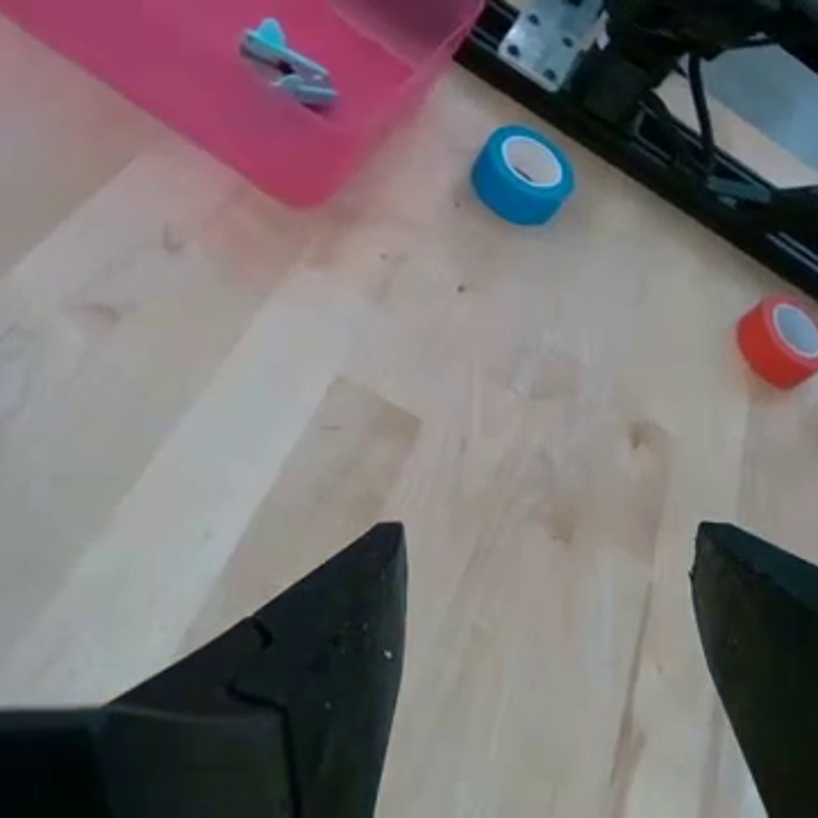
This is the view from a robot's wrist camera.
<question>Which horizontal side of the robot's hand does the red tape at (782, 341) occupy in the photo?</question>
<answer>Right</answer>
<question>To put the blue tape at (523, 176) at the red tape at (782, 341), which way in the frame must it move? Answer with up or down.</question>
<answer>Down</answer>
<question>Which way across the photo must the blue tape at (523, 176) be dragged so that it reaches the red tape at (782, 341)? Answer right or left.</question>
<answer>Right</answer>
